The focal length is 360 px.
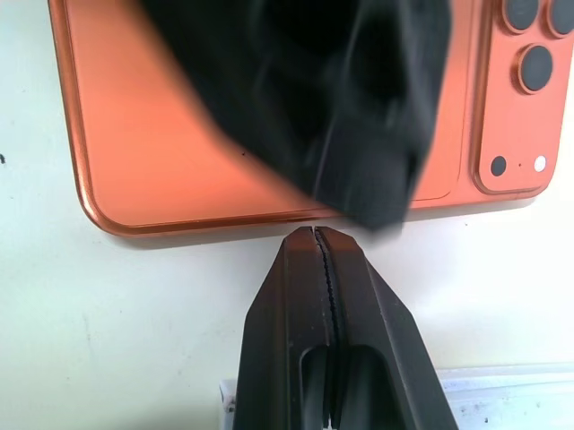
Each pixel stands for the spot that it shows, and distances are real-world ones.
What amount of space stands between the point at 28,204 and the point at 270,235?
0.064m

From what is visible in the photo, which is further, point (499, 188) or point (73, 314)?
point (499, 188)

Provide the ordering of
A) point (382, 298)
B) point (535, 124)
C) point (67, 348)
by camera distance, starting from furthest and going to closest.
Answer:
point (535, 124) > point (67, 348) > point (382, 298)

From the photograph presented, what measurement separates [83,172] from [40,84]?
0.085ft

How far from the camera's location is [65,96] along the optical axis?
91mm

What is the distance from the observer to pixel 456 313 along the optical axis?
4.97 inches

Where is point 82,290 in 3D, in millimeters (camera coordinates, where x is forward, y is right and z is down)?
(95, -54, 21)

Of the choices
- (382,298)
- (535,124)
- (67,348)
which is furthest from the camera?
(535,124)

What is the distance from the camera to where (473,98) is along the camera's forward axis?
0.122 meters

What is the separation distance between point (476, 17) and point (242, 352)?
0.412ft

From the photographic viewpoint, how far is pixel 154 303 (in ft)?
0.325

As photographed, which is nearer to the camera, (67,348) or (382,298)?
(382,298)

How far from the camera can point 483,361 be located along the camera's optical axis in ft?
0.410

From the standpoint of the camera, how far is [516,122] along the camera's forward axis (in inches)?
4.92

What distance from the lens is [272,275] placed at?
0.240ft

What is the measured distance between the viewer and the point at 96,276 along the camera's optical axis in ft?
0.316

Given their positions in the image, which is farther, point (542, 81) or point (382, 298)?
point (542, 81)

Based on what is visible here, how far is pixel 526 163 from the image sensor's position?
0.129m

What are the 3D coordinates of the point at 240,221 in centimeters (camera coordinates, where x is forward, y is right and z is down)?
(10.1, -1.2, 0.2)

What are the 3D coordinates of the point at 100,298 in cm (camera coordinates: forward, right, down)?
(9.6, -5.0, 2.3)

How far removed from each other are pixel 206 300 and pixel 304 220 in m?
0.036

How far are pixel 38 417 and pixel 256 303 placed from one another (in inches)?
2.81

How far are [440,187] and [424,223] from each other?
0.045 ft
